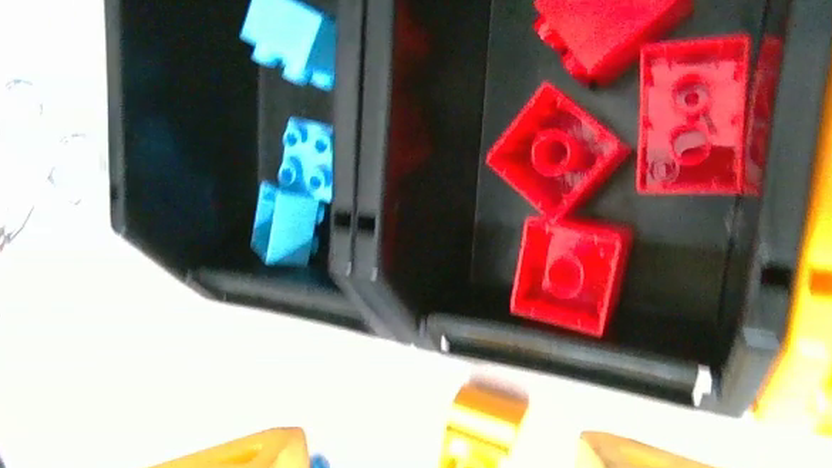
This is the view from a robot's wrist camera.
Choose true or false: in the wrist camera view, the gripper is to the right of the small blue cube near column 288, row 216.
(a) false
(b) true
b
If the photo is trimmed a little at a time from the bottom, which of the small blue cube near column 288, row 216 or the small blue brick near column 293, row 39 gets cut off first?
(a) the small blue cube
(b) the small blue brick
a
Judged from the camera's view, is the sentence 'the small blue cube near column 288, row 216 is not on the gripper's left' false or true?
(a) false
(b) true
a
